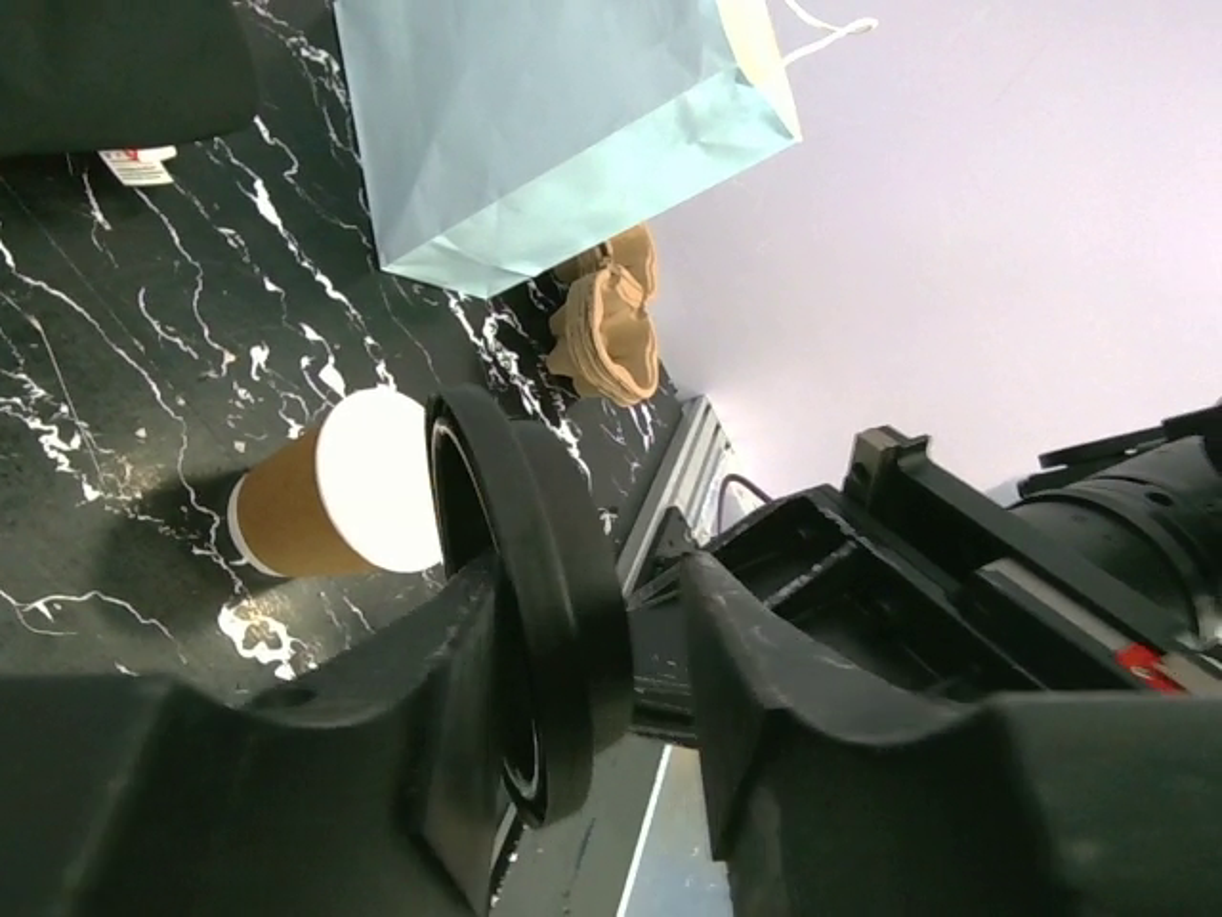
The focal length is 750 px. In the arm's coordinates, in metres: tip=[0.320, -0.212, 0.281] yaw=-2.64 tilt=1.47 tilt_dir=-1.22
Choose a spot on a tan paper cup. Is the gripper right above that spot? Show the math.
Tan paper cup: pixel (337, 505)
Going straight down, the gripper lands at: (26, 714)
Offset right in the image ~ 0.051 m
Offset up in the image ~ 0.085 m
Image right, in the arm's axes = (cos(yaw), sin(yaw)) = (cos(-2.64), sin(-2.64)) = (-0.877, -0.481)
Image up, in the arm's axes = (-sin(yaw), cos(yaw)) = (0.481, -0.877)
Move = offset right * image right + offset up * image up = 0.051 * (-0.877, -0.481) + 0.085 * (0.481, -0.877) = (-0.004, -0.099) m
Goal = tip + move = (0.320, -0.212) + (-0.004, -0.099) = (0.316, -0.311) m
Length of the move = sqrt((-0.004)**2 + (-0.099)**2) = 0.099 m
Lined up (within 0.02 m)? 0.099 >= 0.02, so no
